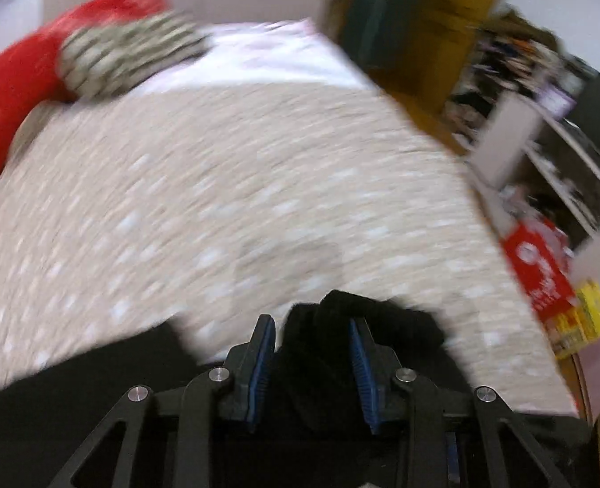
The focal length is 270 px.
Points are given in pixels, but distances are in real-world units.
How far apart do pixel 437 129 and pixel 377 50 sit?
1.450m

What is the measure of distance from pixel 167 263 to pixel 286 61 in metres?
0.632

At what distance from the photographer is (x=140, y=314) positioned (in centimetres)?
18.8

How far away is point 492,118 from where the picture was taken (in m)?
1.197

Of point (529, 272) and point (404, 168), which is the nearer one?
point (404, 168)

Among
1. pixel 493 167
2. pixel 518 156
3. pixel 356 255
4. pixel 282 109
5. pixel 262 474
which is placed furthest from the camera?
pixel 493 167

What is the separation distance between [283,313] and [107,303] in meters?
0.154

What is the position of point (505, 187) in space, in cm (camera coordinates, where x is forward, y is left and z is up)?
(125.7, -119.9, 35.6)

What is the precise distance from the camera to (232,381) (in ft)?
0.234

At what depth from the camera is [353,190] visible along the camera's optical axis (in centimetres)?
31.7

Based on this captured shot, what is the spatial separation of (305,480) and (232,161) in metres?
0.320

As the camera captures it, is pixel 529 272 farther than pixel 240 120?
Yes

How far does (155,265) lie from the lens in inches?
8.55

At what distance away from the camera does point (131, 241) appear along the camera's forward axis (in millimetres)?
226

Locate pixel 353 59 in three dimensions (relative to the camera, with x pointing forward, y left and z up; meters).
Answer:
(2.554, -0.579, 2.099)

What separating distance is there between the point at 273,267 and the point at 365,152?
0.237 meters

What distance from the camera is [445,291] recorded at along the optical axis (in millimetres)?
250

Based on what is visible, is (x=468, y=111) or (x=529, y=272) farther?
(x=468, y=111)

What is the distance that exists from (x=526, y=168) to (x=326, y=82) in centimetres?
135.1

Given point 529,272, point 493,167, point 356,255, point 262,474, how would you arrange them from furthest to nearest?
point 493,167
point 529,272
point 356,255
point 262,474

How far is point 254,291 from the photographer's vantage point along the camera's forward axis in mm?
220

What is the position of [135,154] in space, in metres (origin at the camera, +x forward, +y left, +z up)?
(0.292, 0.211, 0.117)

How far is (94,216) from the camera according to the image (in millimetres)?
234
